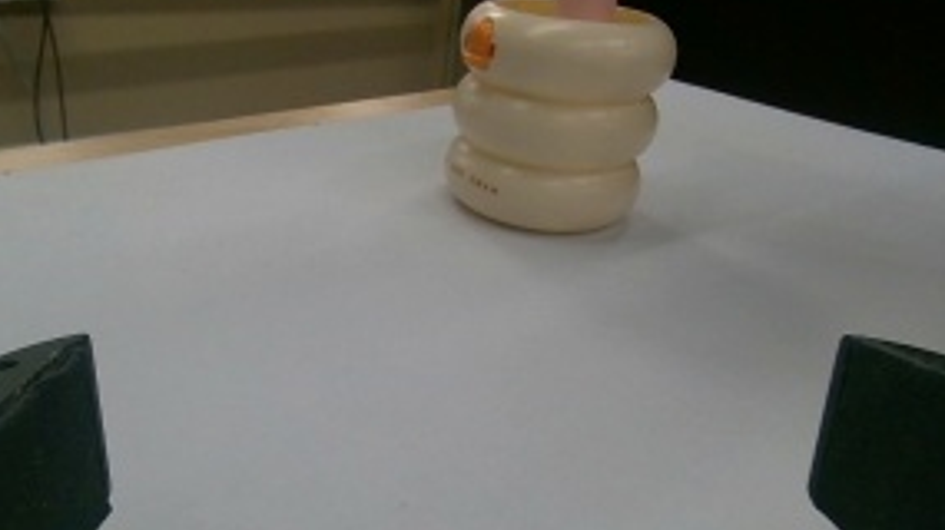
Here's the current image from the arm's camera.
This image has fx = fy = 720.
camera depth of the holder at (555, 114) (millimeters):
330
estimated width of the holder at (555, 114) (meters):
0.097
